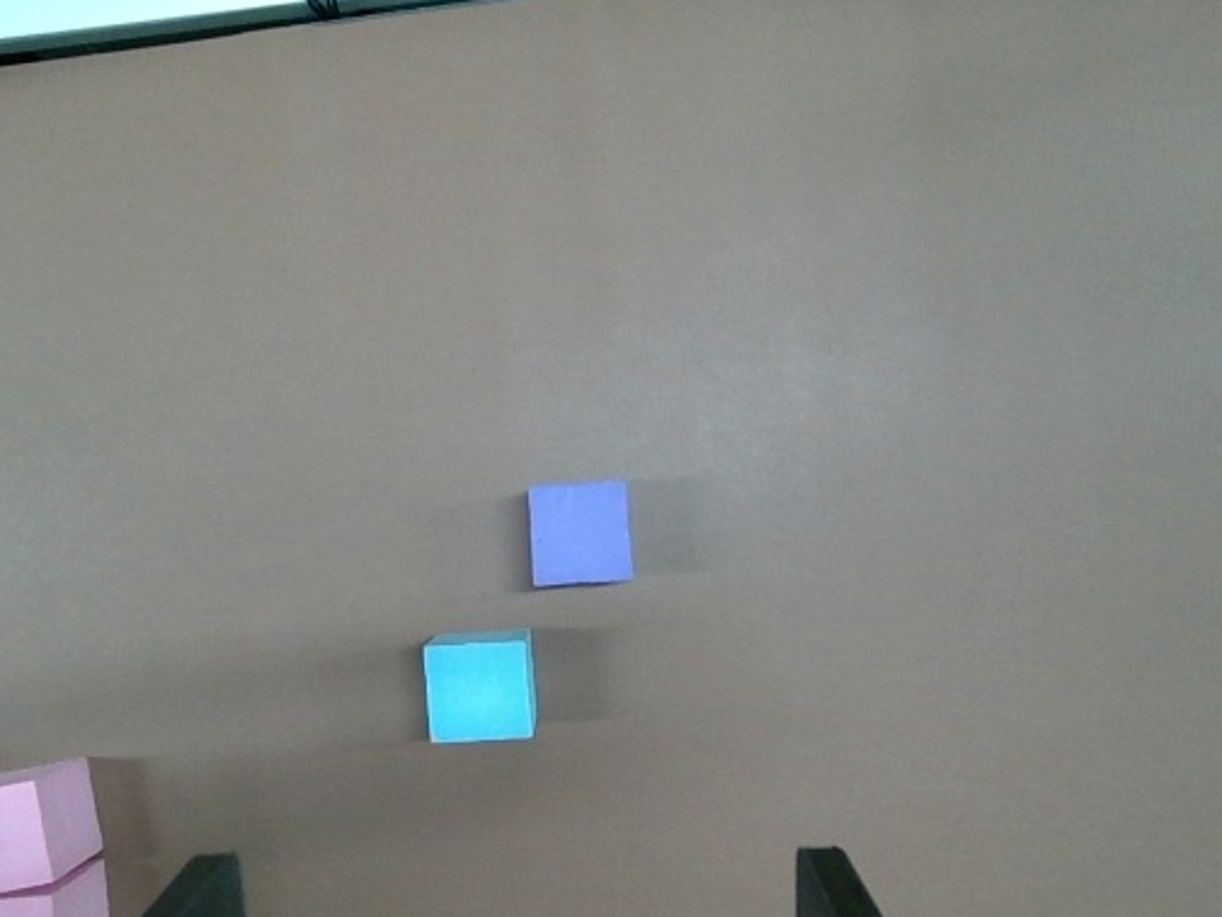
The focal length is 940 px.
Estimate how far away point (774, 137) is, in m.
0.610
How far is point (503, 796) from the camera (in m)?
0.616
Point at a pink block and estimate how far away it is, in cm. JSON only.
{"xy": [23, 828], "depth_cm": 55.6}
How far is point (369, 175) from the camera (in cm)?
61.1
